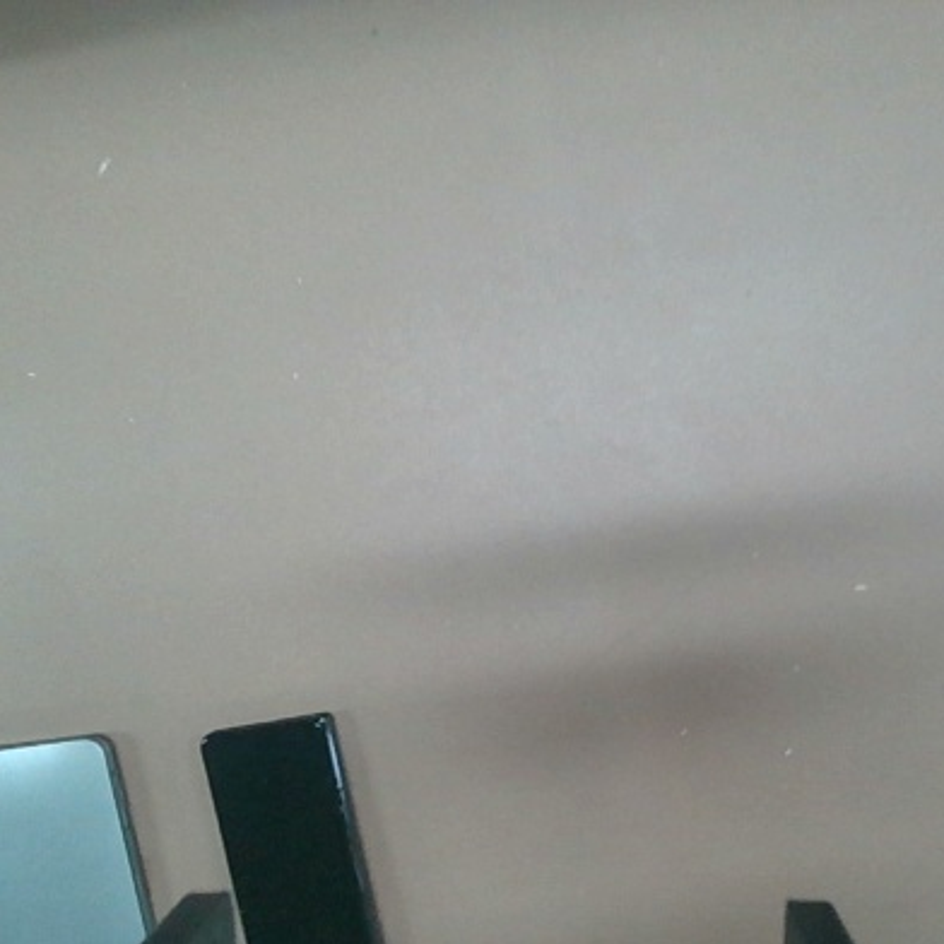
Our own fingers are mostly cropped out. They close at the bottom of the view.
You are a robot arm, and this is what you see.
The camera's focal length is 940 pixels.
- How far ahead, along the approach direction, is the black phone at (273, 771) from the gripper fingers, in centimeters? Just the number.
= 32.4
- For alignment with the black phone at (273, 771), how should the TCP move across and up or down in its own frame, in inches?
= left 5.9; down 3.1
